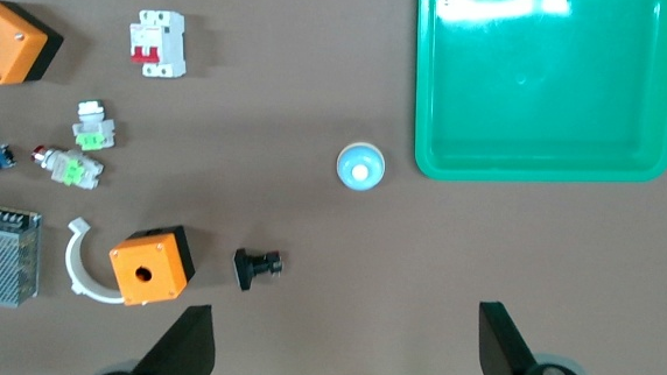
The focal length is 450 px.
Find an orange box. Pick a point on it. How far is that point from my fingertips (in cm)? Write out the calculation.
Where the fingertips would meet: pixel (346, 311), depth ≈ 16.4 cm
Orange box: pixel (152, 262), depth ≈ 57.0 cm
Forward = object depth - fingertip depth = 57.0 - 16.4 = 40.6 cm
Right of the fingertips ≈ -27.4 cm
Down from the fingertips ≈ 8.7 cm
Distance = √(forward² + right² + down²) = √(40.6² + (-27.4)² + 8.7²) = 49.7 cm
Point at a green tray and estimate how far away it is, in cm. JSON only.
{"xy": [550, 66], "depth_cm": 58.0}
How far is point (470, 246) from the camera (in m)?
0.634
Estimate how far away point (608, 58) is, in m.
0.577
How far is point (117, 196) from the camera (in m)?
0.621
